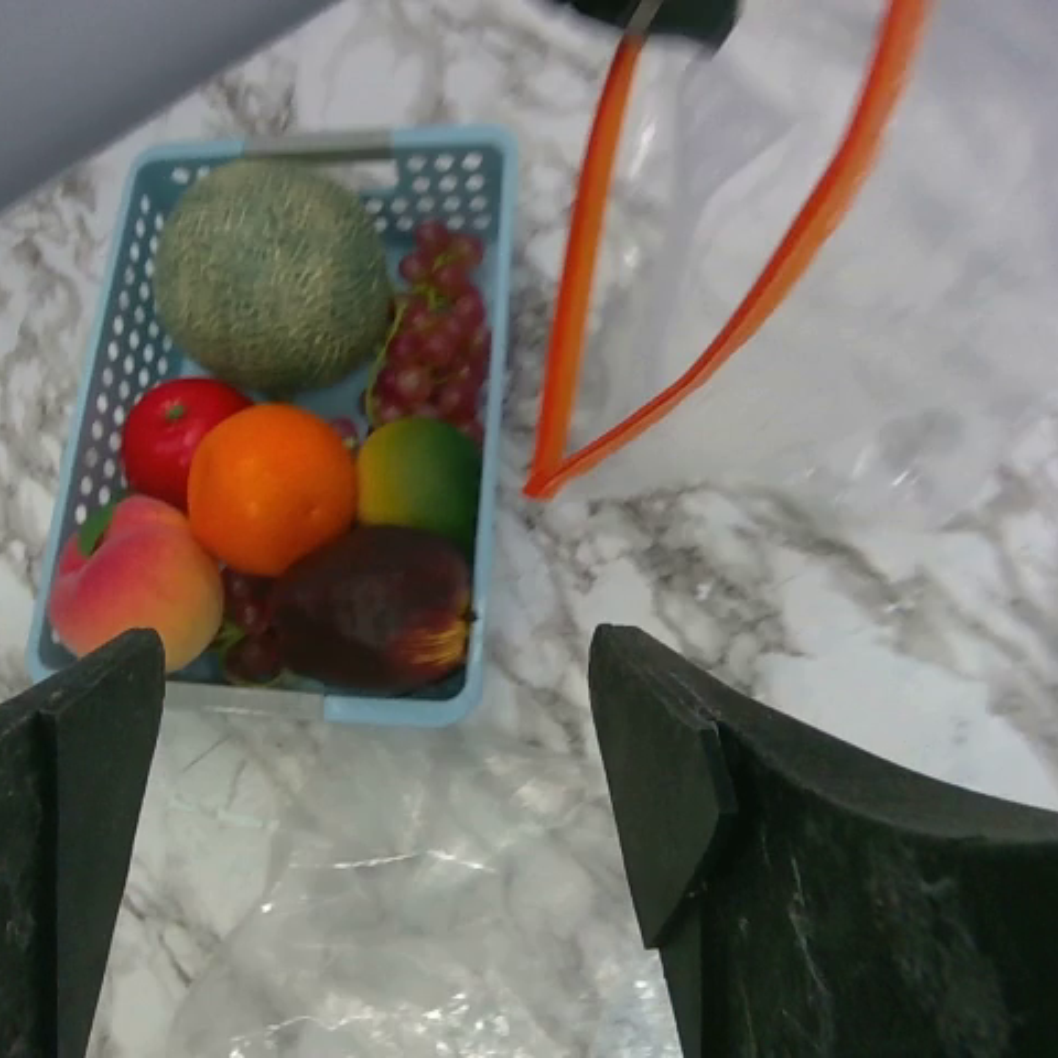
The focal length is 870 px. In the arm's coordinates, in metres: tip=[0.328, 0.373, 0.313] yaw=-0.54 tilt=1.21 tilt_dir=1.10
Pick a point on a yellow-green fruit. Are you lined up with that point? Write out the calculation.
Yellow-green fruit: pixel (419, 468)
Where the gripper would land if lowered vertically: (502, 760)
Offset right in the picture ≈ -0.026 m
Offset up in the picture ≈ 0.123 m
Picture right, in the arm's axes = (cos(yaw), sin(yaw)) = (cos(-0.54), sin(-0.54)) = (0.858, -0.514)
Picture up, in the arm's axes = (-sin(yaw), cos(yaw)) = (0.514, 0.858)
Move = offset right × picture right + offset up × picture up = -0.026 × (0.858, -0.514) + 0.123 × (0.514, 0.858) = (0.041, 0.119) m
New position = tip + move = (0.328, 0.373) + (0.041, 0.119) = (0.369, 0.492) m
Length of the move = √(0.041² + 0.119²) = 0.126 m
Lined up (within 0.02 m)? 0.126 ≥ 0.02, so no
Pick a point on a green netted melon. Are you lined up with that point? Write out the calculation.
Green netted melon: pixel (272, 287)
Where the gripper would land if lowered vertically: (502, 760)
Offset right in the picture ≈ -0.089 m
Offset up in the picture ≈ 0.204 m
Picture right, in the arm's axes = (cos(yaw), sin(yaw)) = (cos(-0.54), sin(-0.54)) = (0.858, -0.514)
Picture up, in the arm's axes = (-sin(yaw), cos(yaw)) = (0.514, 0.858)
Move = offset right × picture right + offset up × picture up = -0.089 × (0.858, -0.514) + 0.204 × (0.514, 0.858) = (0.028, 0.221) m
New position = tip + move = (0.328, 0.373) + (0.028, 0.221) = (0.356, 0.594) m
Length of the move = √(0.028² + 0.221²) = 0.223 m
Lined up (within 0.02 m)? 0.223 ≥ 0.02, so no
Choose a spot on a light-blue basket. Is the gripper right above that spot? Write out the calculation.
Light-blue basket: pixel (448, 170)
Where the gripper would land if lowered vertically: (502, 760)
Offset right in the picture ≈ -0.010 m
Offset up in the picture ≈ 0.293 m
Picture right, in the arm's axes = (cos(yaw), sin(yaw)) = (cos(-0.54), sin(-0.54)) = (0.858, -0.514)
Picture up, in the arm's axes = (-sin(yaw), cos(yaw)) = (0.514, 0.858)
Move = offset right × picture right + offset up × picture up = -0.010 × (0.858, -0.514) + 0.293 × (0.514, 0.858) = (0.142, 0.257) m
New position = tip + move = (0.328, 0.373) + (0.142, 0.257) = (0.470, 0.630) m
Length of the move = √(0.142² + 0.257²) = 0.294 m
Lined up (within 0.02 m)? 0.294 ≥ 0.02, so no
